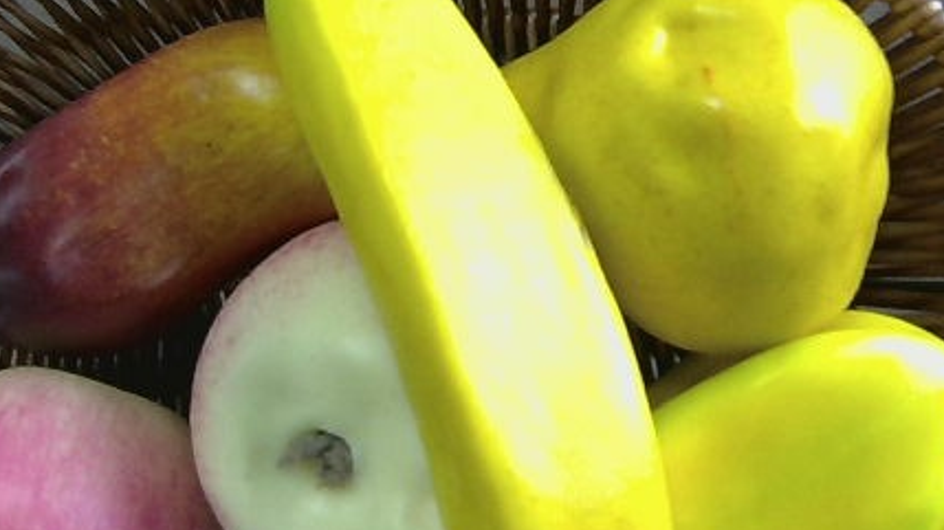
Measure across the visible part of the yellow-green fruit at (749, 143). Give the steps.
Actual size ≈ 6.1 cm
Endpoints: (587, 224), (891, 73)
Size in pixels = √((891 - 587)² + (224 - 73)²) = 339 px
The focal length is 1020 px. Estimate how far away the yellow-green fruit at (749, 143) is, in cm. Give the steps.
Depth = focal length · actual size / size in pixels = 1020 · 6.1 / 339 = 18.4 cm
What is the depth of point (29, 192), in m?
0.227
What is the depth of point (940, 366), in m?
0.183
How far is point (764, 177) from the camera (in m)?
0.169
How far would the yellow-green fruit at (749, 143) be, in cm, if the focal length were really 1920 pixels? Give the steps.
Depth = focal length · actual size / size in pixels = 1920 · 6.1 / 339 = 34.5 cm
